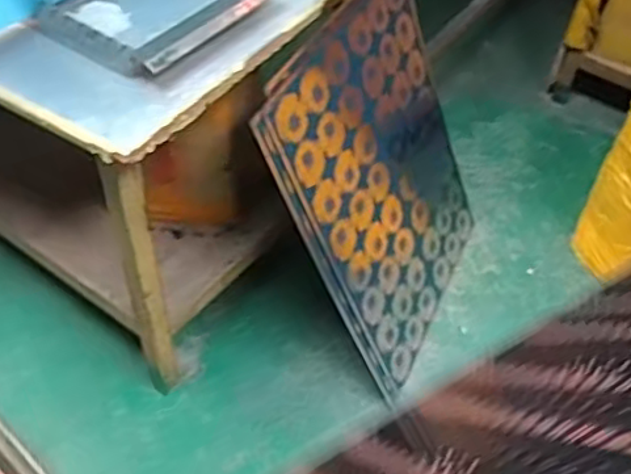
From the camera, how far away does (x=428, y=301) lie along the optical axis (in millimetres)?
1129

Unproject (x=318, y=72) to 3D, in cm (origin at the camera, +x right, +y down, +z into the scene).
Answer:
(0.3, -18.9, 86.2)

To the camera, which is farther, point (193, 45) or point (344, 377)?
point (344, 377)

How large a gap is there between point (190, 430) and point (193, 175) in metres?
0.353

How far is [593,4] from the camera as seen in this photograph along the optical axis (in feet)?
4.298

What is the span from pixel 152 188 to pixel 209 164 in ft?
0.327

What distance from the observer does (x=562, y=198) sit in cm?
140.3

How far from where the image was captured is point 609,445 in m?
0.217

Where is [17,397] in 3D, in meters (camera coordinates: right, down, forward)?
(-0.416, 0.224, 1.056)

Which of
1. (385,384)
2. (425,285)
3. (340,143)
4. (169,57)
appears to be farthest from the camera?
(425,285)

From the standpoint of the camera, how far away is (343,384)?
105.1 centimetres

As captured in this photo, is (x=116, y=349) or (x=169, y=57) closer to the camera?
(x=169, y=57)

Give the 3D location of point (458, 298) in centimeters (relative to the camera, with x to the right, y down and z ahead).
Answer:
(22.6, 9.8, 117.0)

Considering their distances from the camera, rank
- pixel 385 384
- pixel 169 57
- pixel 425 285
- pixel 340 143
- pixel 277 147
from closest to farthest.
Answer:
pixel 169 57, pixel 277 147, pixel 340 143, pixel 385 384, pixel 425 285

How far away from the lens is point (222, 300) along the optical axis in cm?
111.8

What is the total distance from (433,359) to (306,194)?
0.376m

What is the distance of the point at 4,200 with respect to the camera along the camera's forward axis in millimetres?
1094

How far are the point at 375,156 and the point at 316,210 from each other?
141 millimetres

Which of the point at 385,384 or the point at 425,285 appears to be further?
the point at 425,285

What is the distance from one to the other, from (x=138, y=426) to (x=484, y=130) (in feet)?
2.729

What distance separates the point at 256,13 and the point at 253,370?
50.7 cm

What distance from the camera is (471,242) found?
1243 mm

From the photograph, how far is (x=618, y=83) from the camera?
1383mm
